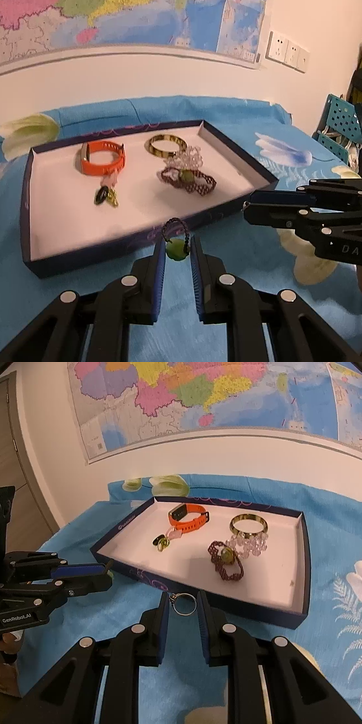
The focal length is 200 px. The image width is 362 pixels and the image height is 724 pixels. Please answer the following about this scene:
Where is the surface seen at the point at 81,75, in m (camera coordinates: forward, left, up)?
(0.291, 0.174, 0.189)

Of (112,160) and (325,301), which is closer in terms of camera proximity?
(325,301)

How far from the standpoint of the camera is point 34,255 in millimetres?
136

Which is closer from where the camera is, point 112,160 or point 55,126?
point 112,160

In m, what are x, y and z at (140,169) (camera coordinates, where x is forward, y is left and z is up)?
(0.266, 0.054, 0.015)

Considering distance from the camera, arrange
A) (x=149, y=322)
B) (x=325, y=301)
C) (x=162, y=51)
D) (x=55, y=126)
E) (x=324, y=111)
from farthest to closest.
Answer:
(x=324, y=111), (x=162, y=51), (x=55, y=126), (x=325, y=301), (x=149, y=322)

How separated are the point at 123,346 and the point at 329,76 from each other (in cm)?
108.6

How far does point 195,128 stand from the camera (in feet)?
1.190

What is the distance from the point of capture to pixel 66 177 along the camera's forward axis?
0.232 m

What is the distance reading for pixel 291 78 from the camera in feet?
1.798

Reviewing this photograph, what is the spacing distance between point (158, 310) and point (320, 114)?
1.097m

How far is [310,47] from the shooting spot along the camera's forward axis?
493mm

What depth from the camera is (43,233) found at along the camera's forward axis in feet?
0.537

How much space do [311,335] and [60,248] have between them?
0.197 metres

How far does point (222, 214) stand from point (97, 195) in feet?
0.455

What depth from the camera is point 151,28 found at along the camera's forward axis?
292 millimetres

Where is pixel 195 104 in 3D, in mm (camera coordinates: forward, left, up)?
(427, -34, 172)

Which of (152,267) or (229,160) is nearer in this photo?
(152,267)

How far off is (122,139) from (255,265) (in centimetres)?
25.2

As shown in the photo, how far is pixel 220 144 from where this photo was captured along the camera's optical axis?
33.4 cm

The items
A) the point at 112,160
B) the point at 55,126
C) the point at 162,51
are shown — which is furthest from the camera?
the point at 162,51

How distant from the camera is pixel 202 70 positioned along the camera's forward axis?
0.403 m

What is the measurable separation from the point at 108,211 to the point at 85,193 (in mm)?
41
